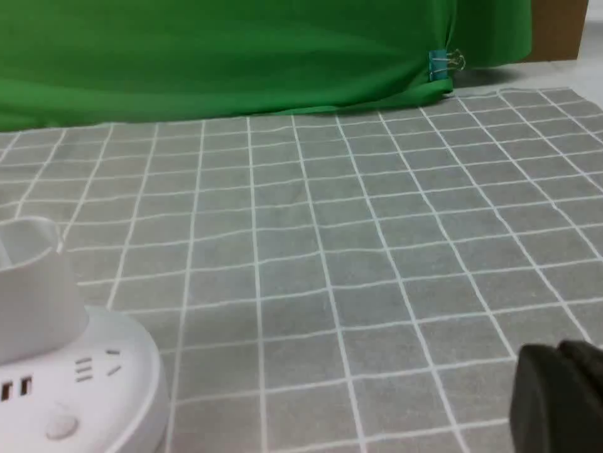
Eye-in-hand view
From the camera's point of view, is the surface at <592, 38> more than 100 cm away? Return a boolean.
False

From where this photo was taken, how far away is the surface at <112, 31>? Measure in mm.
526 mm.

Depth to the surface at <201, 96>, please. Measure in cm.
55.6 cm.

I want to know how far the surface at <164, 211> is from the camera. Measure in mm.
430 mm.

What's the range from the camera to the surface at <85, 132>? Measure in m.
0.556 m.

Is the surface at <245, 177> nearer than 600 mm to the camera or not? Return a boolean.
True

